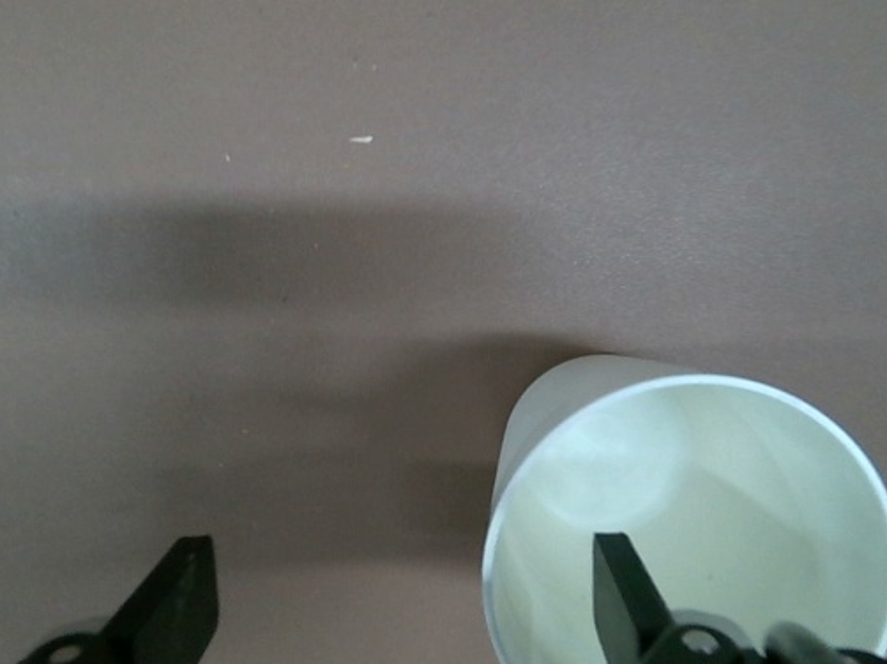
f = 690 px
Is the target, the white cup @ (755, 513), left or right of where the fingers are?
Right
